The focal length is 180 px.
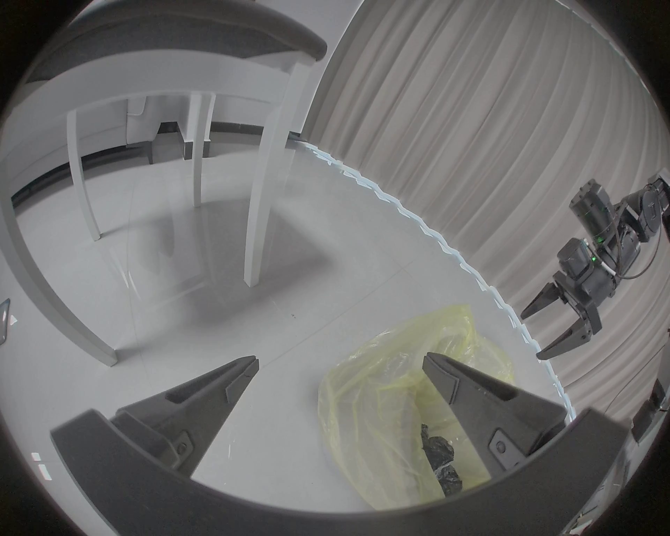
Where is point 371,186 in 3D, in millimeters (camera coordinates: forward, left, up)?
(1406, -290, 676)

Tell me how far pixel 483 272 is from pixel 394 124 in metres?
1.251

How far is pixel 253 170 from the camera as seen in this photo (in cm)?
81.7

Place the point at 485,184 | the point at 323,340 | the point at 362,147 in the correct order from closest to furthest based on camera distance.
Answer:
the point at 323,340
the point at 485,184
the point at 362,147

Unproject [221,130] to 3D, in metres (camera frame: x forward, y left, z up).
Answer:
(1.135, 0.971, 1.176)

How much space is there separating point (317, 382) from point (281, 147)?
391mm

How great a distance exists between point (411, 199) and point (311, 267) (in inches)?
41.87

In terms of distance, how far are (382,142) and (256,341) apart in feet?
4.988

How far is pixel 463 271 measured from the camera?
1.028 m

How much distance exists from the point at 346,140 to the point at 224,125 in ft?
3.519

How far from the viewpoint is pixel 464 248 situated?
3.626ft

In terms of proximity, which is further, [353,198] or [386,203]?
[386,203]

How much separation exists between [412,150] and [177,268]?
1455 mm

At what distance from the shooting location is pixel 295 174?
3.165ft

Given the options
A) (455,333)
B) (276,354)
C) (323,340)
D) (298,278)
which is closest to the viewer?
(455,333)

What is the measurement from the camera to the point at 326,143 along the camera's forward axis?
1529 mm

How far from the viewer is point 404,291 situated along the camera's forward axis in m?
0.609

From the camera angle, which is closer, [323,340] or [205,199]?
[323,340]

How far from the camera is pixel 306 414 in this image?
0.261 metres

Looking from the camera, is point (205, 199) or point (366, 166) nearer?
point (205, 199)

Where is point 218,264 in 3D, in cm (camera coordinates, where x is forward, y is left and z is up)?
(39.1, 28.2, 1.0)

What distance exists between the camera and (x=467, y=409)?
0.053m

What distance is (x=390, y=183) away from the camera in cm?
127.8
